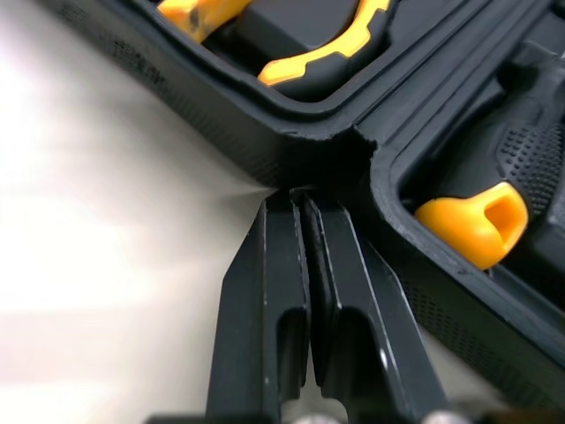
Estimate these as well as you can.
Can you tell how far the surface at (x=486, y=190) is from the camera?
roughly 7.9 centimetres
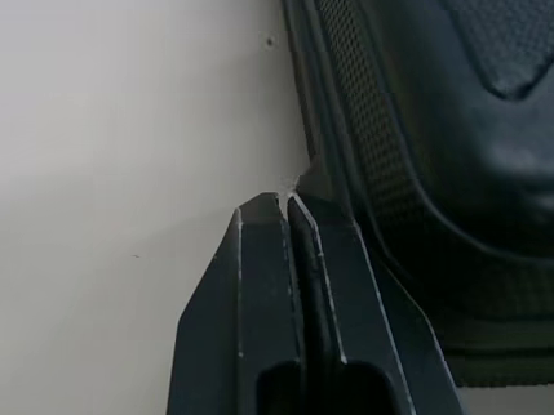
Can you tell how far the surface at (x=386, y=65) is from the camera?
roughly 8.0 centimetres
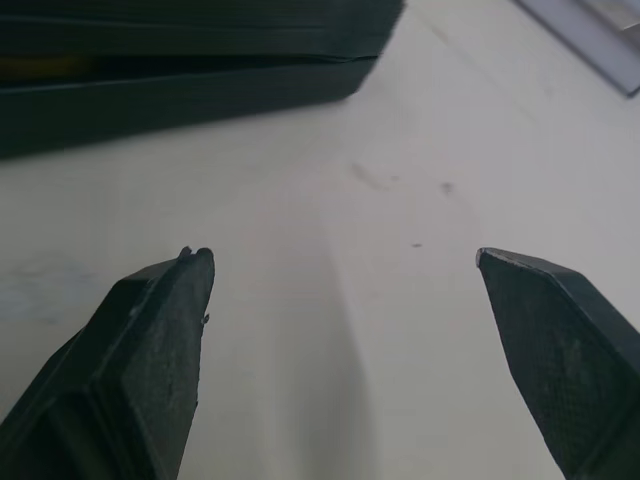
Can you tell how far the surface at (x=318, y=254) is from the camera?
roughly 15.0 centimetres
